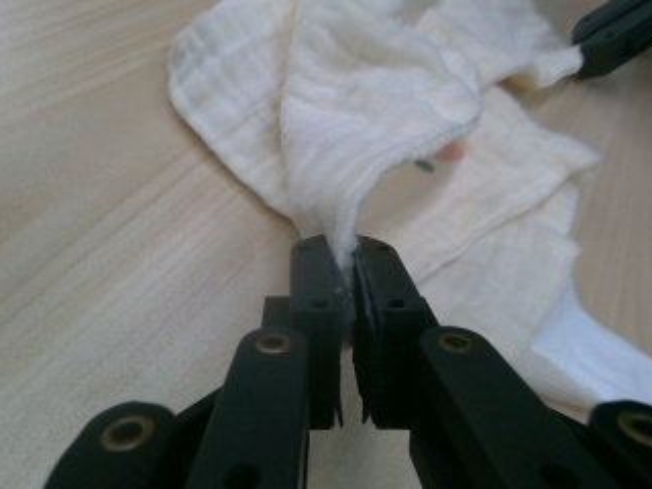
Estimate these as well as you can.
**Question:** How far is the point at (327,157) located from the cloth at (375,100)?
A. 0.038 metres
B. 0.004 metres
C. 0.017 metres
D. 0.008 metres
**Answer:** A

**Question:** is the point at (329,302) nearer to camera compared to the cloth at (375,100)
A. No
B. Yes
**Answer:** B

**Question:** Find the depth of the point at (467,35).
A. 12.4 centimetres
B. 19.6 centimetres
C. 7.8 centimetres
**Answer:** B

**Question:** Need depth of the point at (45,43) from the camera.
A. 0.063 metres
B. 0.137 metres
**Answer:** B

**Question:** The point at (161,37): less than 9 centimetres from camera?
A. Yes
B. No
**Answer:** B

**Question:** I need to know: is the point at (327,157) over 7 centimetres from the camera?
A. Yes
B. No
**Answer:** A

